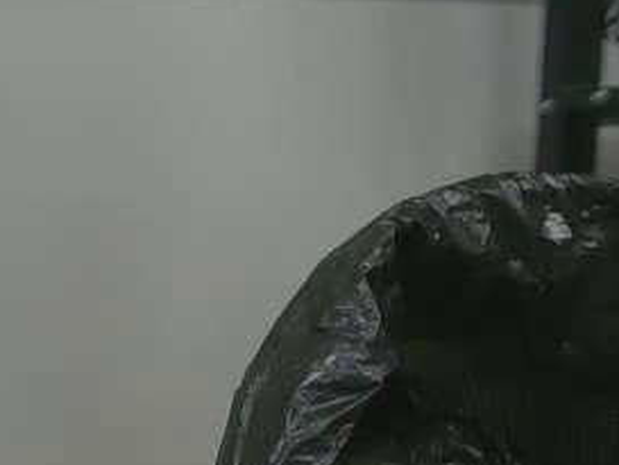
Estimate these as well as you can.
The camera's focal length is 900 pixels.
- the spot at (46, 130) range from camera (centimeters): 84.7
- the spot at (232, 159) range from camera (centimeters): 90.3
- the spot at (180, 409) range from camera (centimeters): 90.1
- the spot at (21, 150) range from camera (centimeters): 84.0
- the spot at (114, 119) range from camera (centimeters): 86.6
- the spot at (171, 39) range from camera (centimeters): 87.8
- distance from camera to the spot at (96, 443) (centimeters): 87.7
